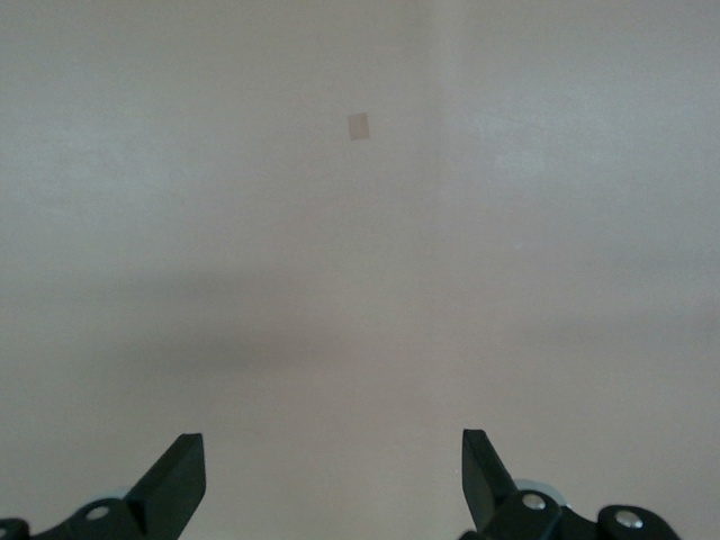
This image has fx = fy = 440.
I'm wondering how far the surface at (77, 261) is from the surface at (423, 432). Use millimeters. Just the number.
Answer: 495
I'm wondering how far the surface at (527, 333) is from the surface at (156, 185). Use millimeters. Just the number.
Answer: 494
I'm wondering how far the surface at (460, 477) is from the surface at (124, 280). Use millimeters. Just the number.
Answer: 513
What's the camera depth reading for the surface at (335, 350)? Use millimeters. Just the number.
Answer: 561
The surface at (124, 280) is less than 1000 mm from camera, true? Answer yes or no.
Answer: yes
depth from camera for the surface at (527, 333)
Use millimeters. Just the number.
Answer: 556
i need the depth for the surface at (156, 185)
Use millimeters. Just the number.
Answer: 523
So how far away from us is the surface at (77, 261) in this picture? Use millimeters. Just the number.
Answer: 539
